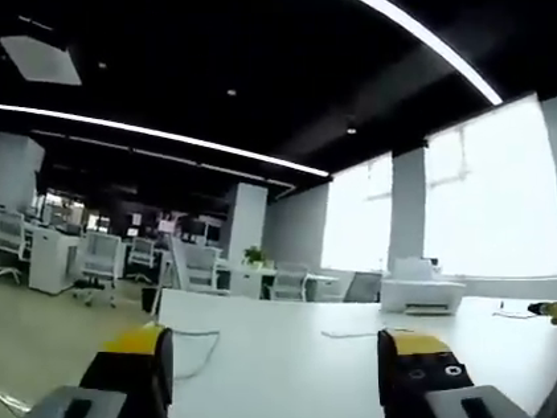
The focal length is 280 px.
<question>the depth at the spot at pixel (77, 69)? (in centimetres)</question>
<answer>Approx. 214.3 cm</answer>
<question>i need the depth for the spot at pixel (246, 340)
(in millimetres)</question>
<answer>Approx. 602 mm</answer>
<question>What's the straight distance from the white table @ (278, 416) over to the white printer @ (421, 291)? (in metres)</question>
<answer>Approx. 1.153 m</answer>
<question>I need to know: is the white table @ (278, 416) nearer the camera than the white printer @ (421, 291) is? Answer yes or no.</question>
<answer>Yes</answer>
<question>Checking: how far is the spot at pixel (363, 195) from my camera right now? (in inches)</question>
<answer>Approx. 173.3 in</answer>
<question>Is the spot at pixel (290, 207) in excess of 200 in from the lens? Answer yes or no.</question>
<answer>Yes</answer>
